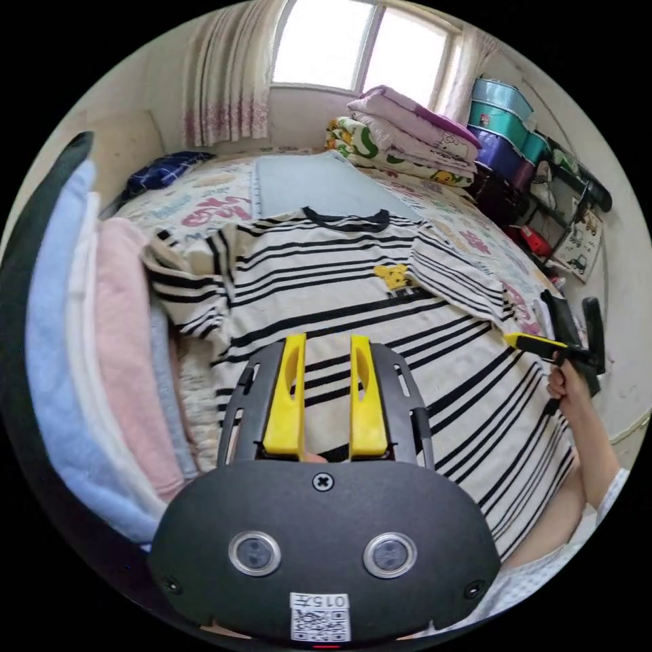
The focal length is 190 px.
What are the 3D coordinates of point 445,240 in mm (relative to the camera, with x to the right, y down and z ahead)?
(305, -236, 404)

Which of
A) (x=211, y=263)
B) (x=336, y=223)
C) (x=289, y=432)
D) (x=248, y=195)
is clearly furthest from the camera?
(x=248, y=195)

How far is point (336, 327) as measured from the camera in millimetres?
243

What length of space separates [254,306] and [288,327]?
0.068m

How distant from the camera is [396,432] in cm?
6.5

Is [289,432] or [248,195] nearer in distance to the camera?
[289,432]

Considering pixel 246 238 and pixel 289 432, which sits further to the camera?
pixel 246 238

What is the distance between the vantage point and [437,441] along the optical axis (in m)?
0.180

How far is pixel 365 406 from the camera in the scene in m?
0.075

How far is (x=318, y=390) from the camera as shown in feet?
0.655

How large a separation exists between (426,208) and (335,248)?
0.588 metres

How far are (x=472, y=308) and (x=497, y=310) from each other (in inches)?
3.80

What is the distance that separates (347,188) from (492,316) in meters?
0.584

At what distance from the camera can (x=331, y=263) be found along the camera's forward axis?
0.307 m

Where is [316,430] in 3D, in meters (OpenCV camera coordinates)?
(-0.011, 0.100, 0.179)

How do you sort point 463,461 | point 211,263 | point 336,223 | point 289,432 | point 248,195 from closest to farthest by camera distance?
point 289,432 → point 463,461 → point 211,263 → point 336,223 → point 248,195

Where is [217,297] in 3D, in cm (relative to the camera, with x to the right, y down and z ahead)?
(-16.0, -5.1, 25.0)

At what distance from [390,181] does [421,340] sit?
3.133ft

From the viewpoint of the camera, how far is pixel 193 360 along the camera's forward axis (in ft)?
0.706

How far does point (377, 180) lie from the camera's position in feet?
2.353

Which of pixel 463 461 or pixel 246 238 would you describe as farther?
pixel 246 238

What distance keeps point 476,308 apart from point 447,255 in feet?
0.513

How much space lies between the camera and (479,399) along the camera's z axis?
0.692ft
